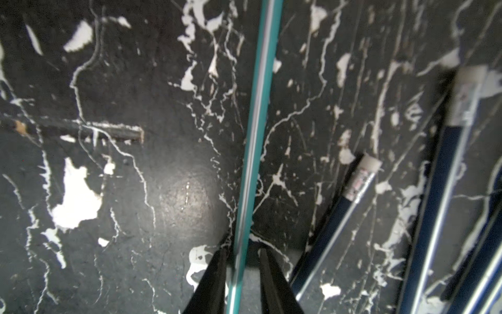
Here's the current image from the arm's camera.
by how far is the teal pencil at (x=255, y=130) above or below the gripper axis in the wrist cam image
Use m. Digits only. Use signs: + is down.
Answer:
-0.064
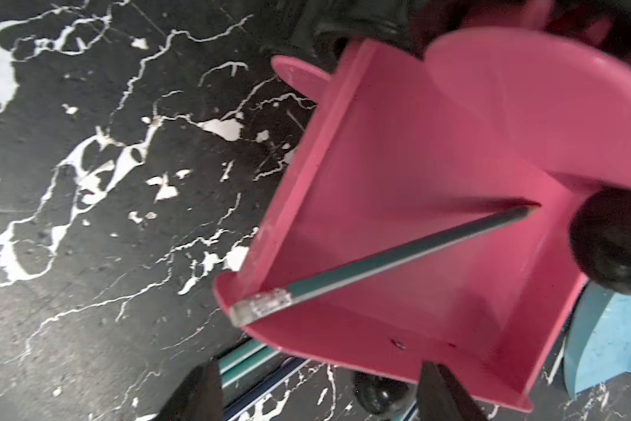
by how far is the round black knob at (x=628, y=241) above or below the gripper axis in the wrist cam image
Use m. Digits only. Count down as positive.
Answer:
-0.014
